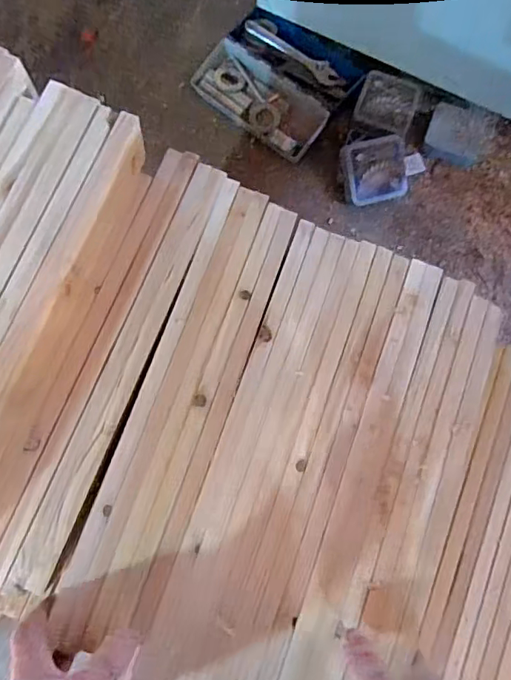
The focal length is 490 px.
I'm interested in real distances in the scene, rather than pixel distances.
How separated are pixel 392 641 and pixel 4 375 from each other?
1.413 ft

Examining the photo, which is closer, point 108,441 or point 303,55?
point 108,441

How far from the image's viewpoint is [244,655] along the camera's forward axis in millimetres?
456

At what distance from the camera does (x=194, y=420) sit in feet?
1.663

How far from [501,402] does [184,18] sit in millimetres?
1377

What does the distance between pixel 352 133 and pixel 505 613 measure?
3.774ft

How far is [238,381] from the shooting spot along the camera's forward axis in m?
0.521

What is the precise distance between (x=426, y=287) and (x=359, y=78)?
40.15 inches

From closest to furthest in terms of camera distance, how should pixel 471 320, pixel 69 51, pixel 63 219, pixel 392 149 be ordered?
pixel 63 219 → pixel 471 320 → pixel 392 149 → pixel 69 51

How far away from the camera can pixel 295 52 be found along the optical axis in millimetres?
1363

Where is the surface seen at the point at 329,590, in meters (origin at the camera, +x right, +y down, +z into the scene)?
(0.070, 0.239, 0.471)

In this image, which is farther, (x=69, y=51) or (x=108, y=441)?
(x=69, y=51)

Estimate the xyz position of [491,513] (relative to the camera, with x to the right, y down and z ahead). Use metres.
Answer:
(0.278, 0.204, 0.581)

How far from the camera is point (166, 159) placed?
0.577 metres

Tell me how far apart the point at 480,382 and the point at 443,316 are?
81 mm

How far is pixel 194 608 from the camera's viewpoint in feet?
1.516

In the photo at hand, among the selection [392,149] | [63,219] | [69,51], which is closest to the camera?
[63,219]

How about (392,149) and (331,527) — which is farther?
(392,149)

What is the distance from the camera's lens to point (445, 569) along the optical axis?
563 millimetres

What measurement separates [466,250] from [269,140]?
0.604 meters

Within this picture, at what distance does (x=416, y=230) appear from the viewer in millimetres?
1326

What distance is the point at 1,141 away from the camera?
1.601 ft

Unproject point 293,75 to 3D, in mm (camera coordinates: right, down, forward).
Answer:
(105, -730, 1358)
